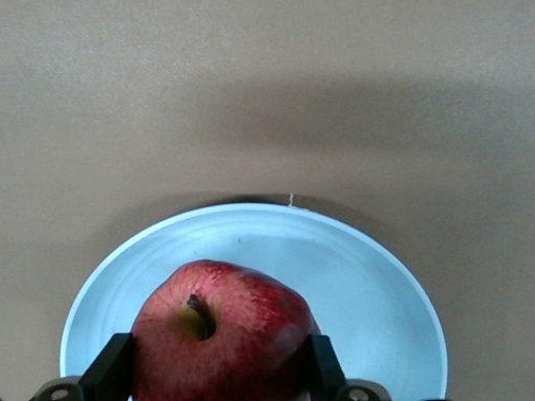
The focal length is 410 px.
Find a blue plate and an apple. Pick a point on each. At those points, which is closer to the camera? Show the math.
Blue plate: pixel (377, 317), depth ≈ 21.8 cm
Apple: pixel (219, 393), depth ≈ 12.9 cm
Comparison: 12.9 < 21.8
Closer: apple
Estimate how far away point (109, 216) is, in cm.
21.7
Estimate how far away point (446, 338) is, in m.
0.233
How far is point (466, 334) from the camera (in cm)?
23.1
